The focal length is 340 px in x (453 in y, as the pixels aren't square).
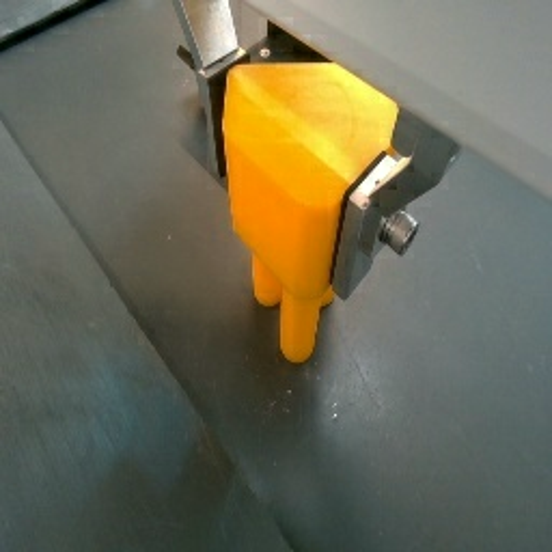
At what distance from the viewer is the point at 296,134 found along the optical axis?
11.5 cm

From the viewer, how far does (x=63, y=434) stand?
120mm

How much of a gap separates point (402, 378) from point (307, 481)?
0.067 meters

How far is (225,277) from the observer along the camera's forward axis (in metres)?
0.212

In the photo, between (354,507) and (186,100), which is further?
(186,100)

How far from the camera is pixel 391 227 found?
11.2 cm

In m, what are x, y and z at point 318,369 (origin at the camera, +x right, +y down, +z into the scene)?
(0.027, 0.039, 0.186)

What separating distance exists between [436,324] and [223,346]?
125 millimetres

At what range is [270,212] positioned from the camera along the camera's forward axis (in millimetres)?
123

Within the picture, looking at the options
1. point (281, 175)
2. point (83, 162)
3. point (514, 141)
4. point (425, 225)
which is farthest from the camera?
point (83, 162)

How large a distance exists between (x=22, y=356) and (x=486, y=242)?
0.862 feet

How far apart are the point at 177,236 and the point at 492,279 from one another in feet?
0.670

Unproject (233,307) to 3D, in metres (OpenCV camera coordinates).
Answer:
(-0.021, 0.014, 0.202)

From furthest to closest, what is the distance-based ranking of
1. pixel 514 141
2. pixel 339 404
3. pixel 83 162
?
pixel 83 162
pixel 339 404
pixel 514 141

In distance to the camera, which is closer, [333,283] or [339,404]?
[333,283]

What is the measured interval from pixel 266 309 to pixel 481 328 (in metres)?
0.127

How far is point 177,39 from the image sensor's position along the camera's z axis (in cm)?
33.0

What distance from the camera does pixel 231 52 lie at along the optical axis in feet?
0.478

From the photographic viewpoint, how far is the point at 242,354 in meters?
0.189

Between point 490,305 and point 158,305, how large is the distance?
202mm

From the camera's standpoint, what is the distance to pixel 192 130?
0.891 ft

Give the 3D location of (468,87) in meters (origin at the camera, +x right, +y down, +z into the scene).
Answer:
(0.038, -0.027, 0.063)
